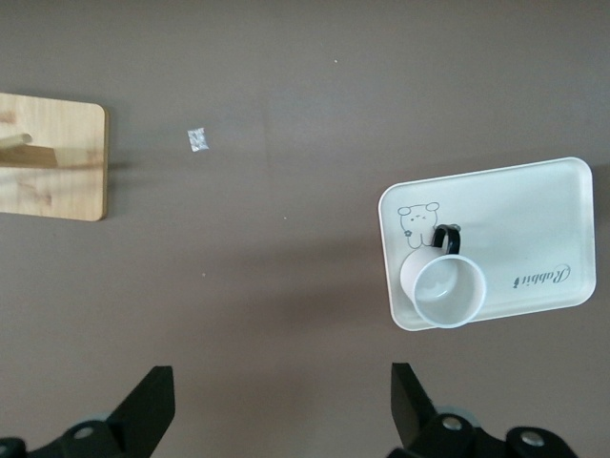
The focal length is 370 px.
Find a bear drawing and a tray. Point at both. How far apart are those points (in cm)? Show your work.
Bear drawing: pixel (417, 218), depth ~ 53.0 cm
Tray: pixel (524, 217), depth ~ 53.3 cm
Gap across the image ~ 15.7 cm
Depth gap = 53.3 - 53.0 = 0.3 cm
Total distance = sqrt(gap across the image**2 + depth gap**2) = sqrt(15.7**2 + 0.3**2) = 15.7 cm
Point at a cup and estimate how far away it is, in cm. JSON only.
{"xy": [443, 283], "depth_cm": 54.4}
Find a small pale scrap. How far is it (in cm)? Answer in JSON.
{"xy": [195, 135], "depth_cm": 50.8}
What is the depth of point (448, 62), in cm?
50.1
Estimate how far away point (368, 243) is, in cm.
53.5
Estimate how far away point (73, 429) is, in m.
0.104
